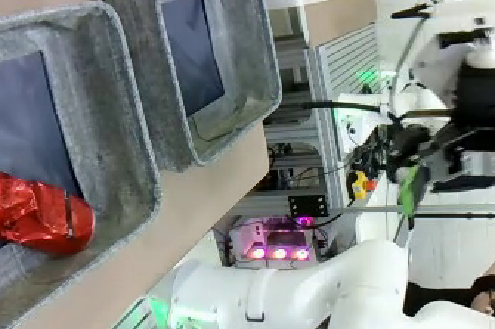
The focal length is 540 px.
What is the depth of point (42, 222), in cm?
47.1
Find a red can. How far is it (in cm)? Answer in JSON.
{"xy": [2, 207], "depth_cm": 44.6}
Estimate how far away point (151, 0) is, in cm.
52.8
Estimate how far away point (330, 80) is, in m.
1.631
